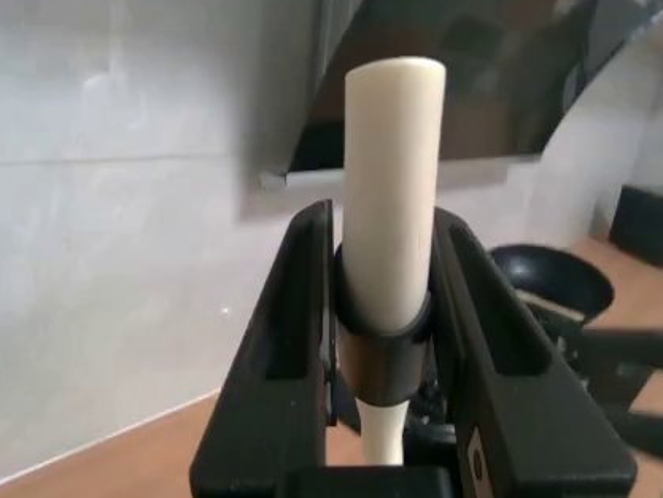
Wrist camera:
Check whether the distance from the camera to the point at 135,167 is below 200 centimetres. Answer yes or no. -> Yes
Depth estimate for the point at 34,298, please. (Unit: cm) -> 61.8 centimetres
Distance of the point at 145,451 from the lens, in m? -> 0.717 metres
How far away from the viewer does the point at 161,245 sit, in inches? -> 28.3 inches
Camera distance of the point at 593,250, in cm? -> 153.4 centimetres
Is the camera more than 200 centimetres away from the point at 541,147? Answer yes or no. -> No
